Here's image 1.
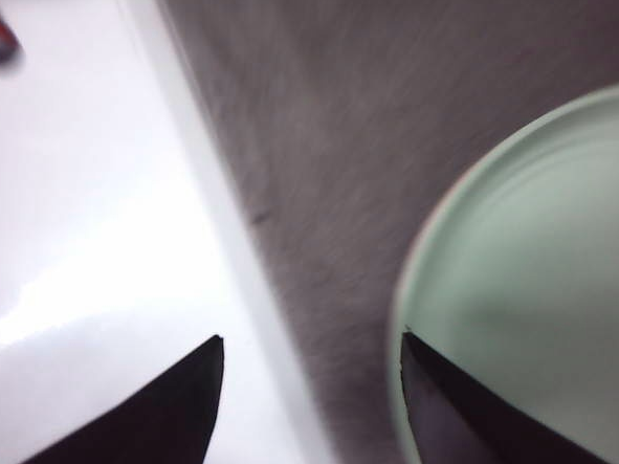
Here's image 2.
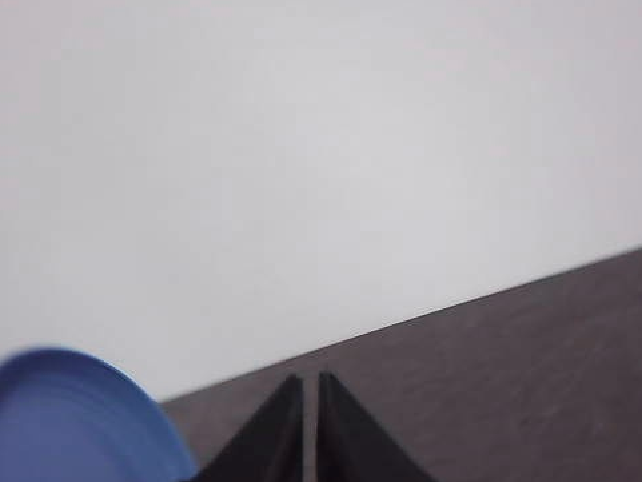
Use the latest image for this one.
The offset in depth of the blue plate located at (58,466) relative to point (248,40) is -33.0 centimetres.
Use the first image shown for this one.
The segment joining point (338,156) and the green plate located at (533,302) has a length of 11.1 centimetres.
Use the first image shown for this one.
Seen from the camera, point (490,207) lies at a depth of 21.6 centimetres.
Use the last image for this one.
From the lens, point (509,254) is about 73.6 centimetres away.
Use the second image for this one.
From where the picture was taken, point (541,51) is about 68.5 centimetres away.
